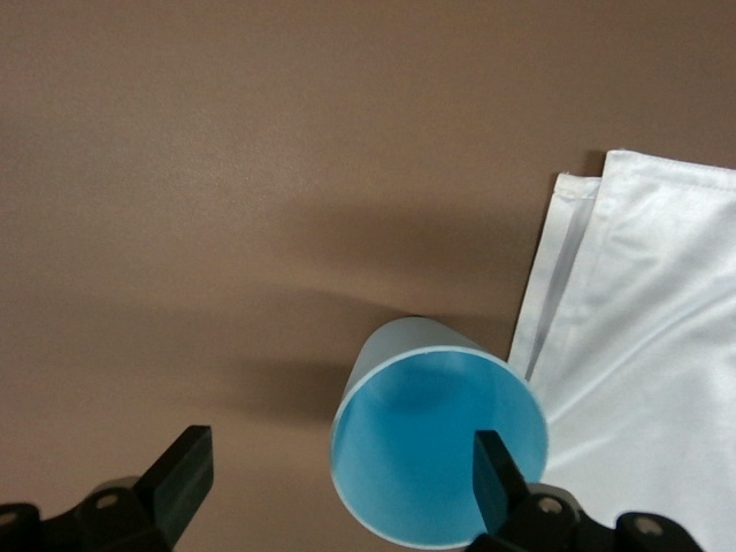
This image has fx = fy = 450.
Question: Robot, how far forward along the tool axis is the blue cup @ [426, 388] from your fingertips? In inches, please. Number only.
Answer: 3

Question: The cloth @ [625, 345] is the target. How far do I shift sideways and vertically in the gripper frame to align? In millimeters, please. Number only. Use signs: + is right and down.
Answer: (143, -22)

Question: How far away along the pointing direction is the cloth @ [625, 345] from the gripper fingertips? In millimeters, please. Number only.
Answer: 71

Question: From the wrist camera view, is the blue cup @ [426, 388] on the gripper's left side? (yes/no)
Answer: No

